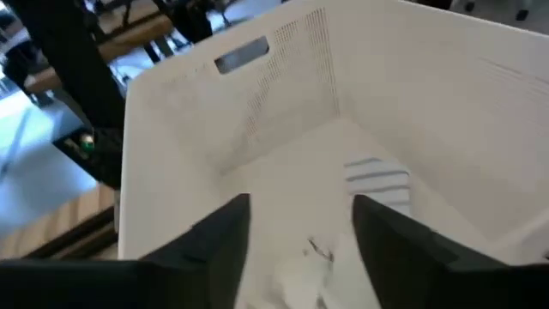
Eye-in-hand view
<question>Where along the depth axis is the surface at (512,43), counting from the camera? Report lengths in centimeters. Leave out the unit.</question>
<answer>19.3</answer>
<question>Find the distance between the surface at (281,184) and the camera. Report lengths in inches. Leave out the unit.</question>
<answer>16.8</answer>
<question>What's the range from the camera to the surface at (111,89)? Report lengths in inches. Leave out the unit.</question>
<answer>13.5</answer>
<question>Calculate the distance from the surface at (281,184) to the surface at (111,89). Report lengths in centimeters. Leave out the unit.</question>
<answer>26.2</answer>
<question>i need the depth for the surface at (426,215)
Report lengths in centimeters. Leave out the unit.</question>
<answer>32.2</answer>
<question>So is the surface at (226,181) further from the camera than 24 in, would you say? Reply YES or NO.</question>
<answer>NO</answer>
